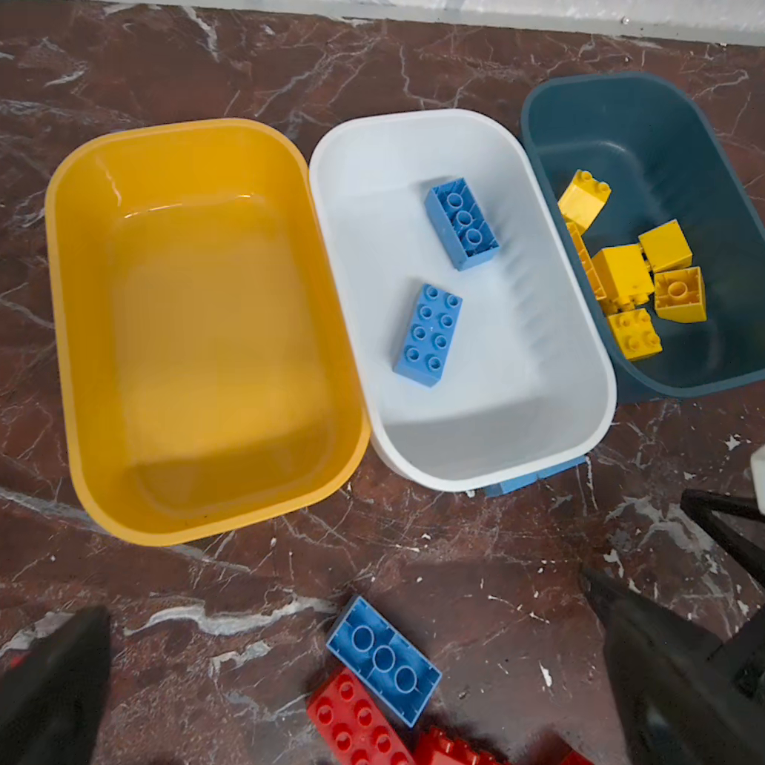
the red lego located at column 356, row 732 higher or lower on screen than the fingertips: lower
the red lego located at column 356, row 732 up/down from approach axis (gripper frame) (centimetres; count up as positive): -21.7
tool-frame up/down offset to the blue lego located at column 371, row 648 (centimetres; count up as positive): -19.4
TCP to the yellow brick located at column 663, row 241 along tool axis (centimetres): 33.8
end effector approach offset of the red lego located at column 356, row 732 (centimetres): 10.0
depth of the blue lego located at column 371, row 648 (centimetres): 29.8
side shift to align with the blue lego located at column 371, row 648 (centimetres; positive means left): -1.1
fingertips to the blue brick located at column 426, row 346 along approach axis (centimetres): 25.5
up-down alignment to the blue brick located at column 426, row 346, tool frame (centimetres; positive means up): -6.7
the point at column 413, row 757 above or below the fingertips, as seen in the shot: below
